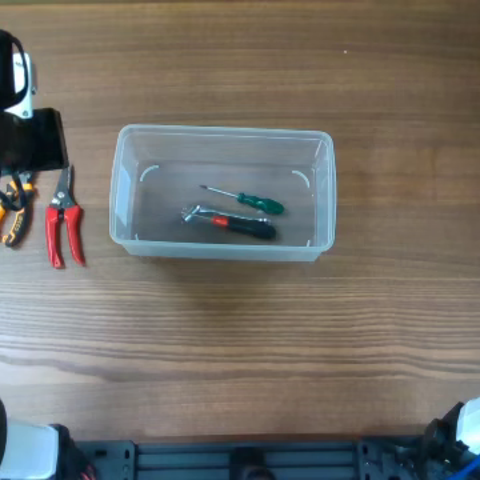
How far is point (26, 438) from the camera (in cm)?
60.5
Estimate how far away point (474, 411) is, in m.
0.674
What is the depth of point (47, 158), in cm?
67.7
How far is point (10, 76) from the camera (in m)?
0.581
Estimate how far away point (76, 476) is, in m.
0.724
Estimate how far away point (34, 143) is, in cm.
64.7
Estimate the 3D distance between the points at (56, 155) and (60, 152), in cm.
0.5
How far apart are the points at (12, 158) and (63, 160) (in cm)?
8.2
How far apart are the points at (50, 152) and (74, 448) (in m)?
0.345
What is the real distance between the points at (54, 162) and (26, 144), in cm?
5.8
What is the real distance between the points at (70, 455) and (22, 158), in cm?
34.2
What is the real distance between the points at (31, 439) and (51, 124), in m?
0.335
